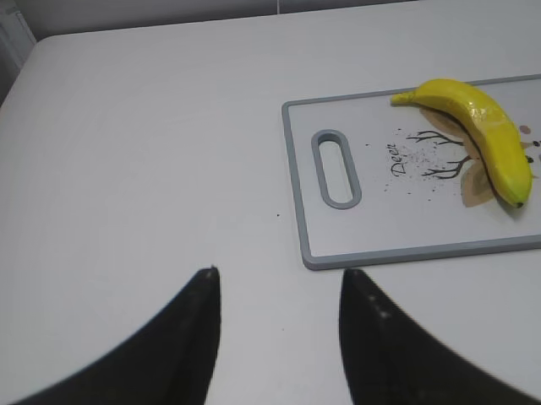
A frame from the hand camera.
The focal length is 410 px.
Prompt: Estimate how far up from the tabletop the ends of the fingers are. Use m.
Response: 0.223 m

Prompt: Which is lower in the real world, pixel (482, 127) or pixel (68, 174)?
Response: pixel (68, 174)

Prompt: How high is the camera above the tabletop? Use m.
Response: 0.337 m

